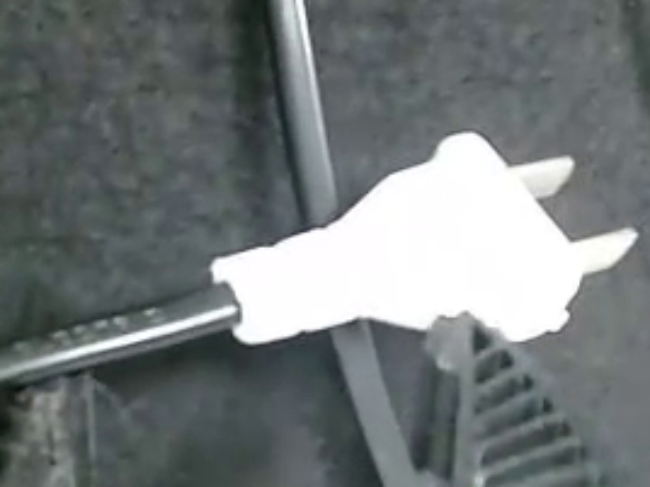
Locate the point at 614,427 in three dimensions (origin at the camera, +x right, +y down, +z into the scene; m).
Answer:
(0.045, 0.029, 0.180)

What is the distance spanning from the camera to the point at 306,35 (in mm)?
139

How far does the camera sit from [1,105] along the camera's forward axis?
120 mm

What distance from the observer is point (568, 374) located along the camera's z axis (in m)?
0.173

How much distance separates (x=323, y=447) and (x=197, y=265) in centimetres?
3.2

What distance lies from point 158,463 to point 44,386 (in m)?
0.024

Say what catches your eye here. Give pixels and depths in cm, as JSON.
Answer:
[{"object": "loose plug", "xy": [425, 265], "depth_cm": 13.3}]

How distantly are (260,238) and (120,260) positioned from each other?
2.0cm

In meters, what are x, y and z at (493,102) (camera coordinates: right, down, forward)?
(0.024, -0.020, 0.160)

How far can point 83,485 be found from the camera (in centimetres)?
13.0

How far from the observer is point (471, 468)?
10.5 centimetres

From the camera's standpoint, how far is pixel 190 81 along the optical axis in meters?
0.133

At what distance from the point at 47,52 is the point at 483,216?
5.6 centimetres

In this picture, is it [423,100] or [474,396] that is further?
[423,100]

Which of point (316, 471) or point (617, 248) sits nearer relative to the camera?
point (316, 471)

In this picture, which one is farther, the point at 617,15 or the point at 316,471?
the point at 617,15

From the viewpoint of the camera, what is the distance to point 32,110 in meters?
0.122

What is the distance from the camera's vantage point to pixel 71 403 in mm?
124
